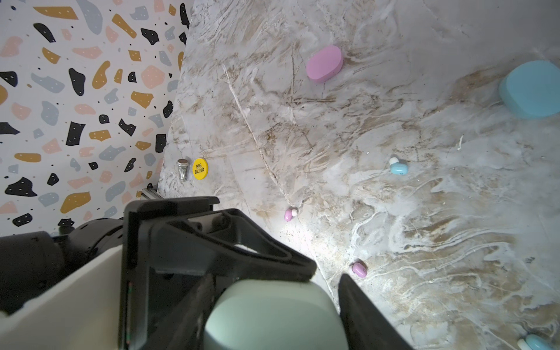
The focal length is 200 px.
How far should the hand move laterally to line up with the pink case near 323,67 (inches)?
Looks like 3.0 in right.
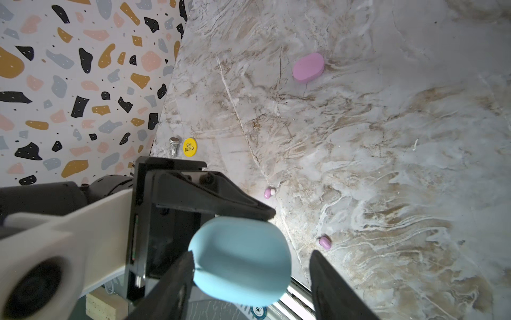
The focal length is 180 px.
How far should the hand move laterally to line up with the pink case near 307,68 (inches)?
Looks like 4.1 in right.
